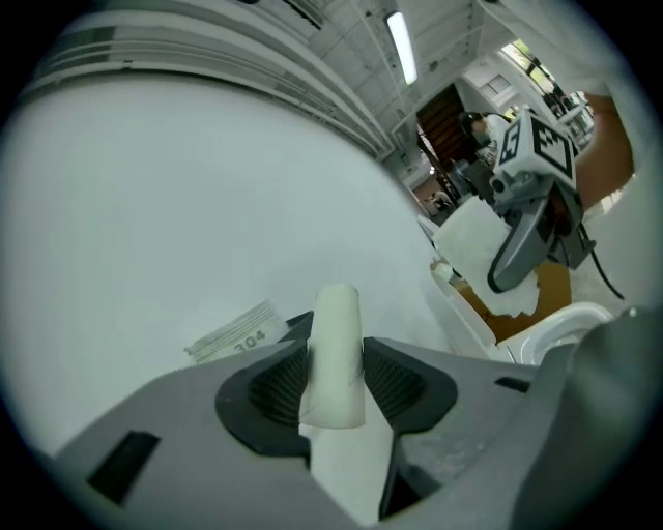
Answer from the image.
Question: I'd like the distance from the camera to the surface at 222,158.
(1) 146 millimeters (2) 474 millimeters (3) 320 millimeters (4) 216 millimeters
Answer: (3) 320 millimeters

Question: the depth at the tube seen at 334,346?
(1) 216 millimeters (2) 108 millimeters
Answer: (2) 108 millimeters

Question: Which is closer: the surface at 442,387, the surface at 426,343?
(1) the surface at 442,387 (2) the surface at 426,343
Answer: (1) the surface at 442,387

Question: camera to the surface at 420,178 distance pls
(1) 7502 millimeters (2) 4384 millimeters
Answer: (2) 4384 millimeters

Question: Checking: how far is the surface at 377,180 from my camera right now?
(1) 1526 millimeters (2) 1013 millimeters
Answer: (1) 1526 millimeters

